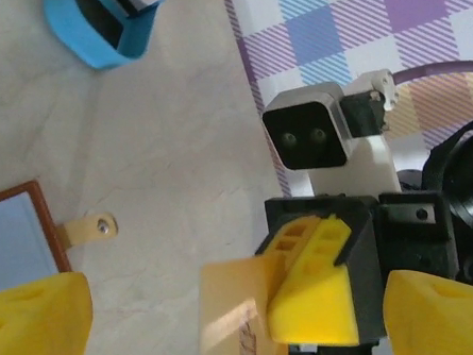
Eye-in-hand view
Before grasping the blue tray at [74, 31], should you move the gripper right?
no
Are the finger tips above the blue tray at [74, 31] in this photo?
no
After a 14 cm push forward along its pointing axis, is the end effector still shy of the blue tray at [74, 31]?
yes
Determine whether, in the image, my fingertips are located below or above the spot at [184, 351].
above
